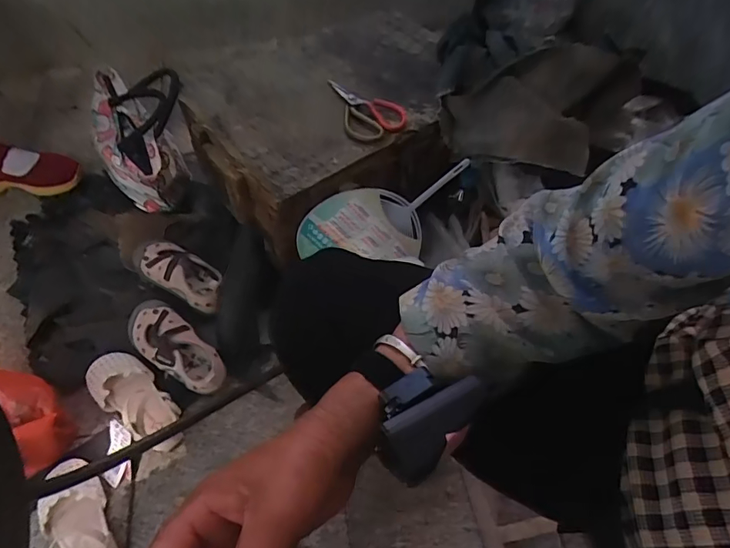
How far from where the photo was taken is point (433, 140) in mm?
710

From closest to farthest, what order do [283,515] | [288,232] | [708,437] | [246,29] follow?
[283,515], [708,437], [288,232], [246,29]

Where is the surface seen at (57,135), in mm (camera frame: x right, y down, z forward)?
(-714, -323, 1067)

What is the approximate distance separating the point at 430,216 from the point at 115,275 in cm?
53.9

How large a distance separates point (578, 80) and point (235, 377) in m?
0.66

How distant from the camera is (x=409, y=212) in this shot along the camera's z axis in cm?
73.3

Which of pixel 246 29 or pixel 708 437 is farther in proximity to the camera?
pixel 246 29

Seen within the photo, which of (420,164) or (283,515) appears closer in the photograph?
(283,515)

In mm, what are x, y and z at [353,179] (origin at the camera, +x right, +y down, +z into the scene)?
(-16, -138, 673)

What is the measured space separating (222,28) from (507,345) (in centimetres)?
133.4

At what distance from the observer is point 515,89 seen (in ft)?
1.96

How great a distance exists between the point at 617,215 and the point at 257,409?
1.969 ft

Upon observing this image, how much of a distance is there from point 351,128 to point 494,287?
1.567ft

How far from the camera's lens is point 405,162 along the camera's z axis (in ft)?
2.32

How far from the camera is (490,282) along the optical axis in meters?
0.31

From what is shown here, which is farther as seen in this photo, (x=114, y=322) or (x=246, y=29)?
(x=246, y=29)

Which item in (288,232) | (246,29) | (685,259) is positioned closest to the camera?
(685,259)

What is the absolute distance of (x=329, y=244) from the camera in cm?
73.4

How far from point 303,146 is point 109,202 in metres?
0.44

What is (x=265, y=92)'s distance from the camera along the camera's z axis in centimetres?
77.6

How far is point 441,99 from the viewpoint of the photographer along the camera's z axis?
2.196ft

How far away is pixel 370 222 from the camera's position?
2.382 ft

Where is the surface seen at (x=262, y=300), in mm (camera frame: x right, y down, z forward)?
(-164, 43, 738)
